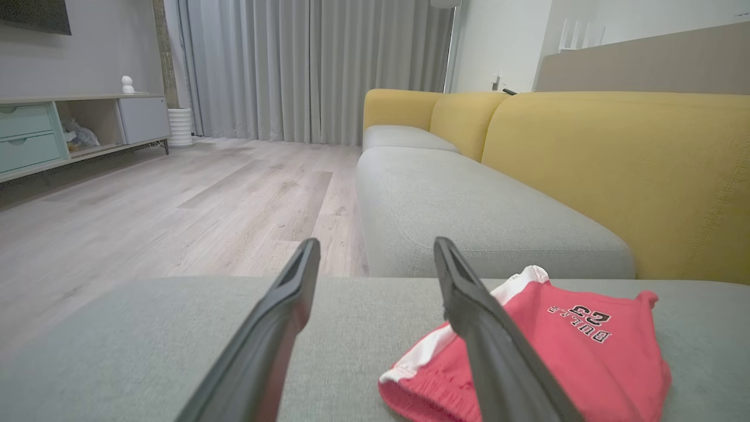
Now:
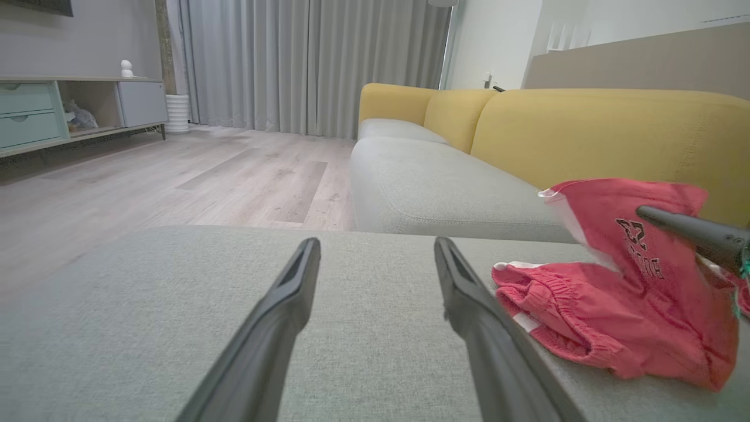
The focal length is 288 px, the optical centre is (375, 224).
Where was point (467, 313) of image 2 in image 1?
on the gripper
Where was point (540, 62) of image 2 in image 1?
[552, 62]
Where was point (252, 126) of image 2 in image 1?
[256, 137]
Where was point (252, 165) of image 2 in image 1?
[255, 178]
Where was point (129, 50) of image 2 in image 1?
[129, 65]
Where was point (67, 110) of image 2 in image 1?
[67, 130]
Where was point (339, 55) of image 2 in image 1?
[341, 62]
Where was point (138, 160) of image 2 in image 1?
[140, 177]
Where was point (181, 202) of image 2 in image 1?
[183, 223]
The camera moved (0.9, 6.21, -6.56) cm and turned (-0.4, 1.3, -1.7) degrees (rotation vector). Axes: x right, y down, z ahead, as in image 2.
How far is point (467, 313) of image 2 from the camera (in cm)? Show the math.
In image 1: it moves with the camera, so can't triangulate
Depth by eye ≈ 8.0 cm
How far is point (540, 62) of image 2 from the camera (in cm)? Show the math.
In image 1: (552, 62)
Lens distortion: small
With the camera's turn undone = (552, 62) rotated by (0.4, -1.3, 1.7) degrees = (548, 67)
Shift in x = 548 - 540 = 8 px, too small to triangulate
Depth by eye ≈ 155.6 cm
